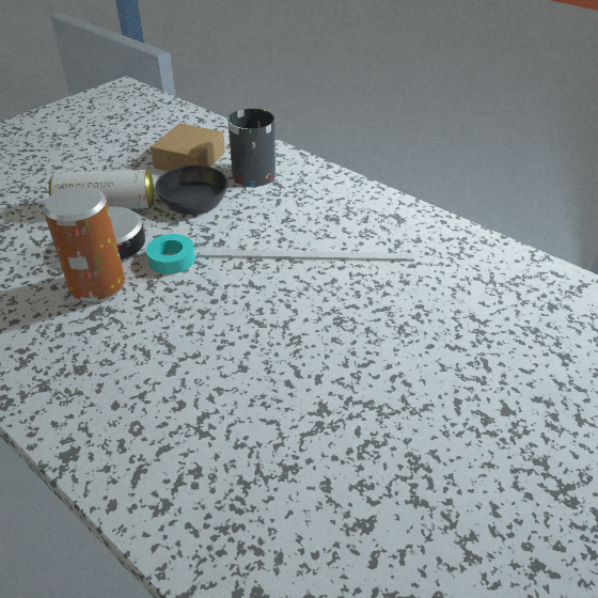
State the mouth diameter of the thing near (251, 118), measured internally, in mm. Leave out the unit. 65
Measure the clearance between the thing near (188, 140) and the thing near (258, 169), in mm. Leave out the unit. 40
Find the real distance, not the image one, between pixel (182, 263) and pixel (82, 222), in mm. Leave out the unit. 143
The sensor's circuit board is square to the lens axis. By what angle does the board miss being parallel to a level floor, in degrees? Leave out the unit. 48
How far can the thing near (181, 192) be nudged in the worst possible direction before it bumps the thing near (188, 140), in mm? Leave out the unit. 7
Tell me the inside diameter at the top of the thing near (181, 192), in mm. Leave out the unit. 97
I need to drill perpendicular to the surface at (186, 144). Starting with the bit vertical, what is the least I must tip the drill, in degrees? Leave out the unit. 0
